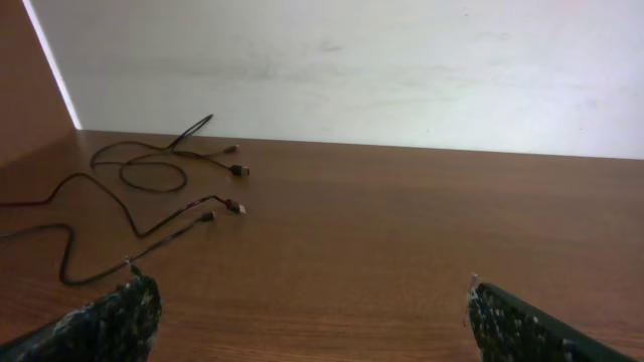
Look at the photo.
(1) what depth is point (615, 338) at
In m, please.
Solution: roughly 0.276 meters
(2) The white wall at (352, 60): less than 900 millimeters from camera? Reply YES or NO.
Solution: YES
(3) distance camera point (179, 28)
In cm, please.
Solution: roughly 55.0 centimeters
